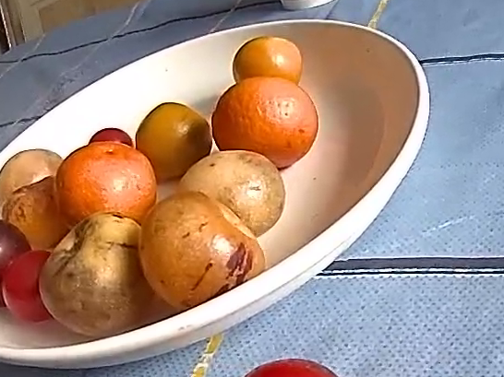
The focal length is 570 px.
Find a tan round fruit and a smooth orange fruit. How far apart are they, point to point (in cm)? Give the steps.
Tan round fruit: at (240, 182), depth: about 21.1 cm
Smooth orange fruit: at (266, 115), depth: about 22.7 cm
Offset in the image plane: about 3.2 cm
Depth offset = 22.7 - 21.1 = 1.6 cm
Distance = sqrt(offset in the image plane^2 + depth offset^2) = sqrt(3.2^2 + 1.6^2) = 3.6 cm
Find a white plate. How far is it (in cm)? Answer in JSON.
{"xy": [368, 86], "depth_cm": 26.9}
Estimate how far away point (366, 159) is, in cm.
24.0
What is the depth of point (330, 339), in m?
0.191
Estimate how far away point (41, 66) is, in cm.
56.7
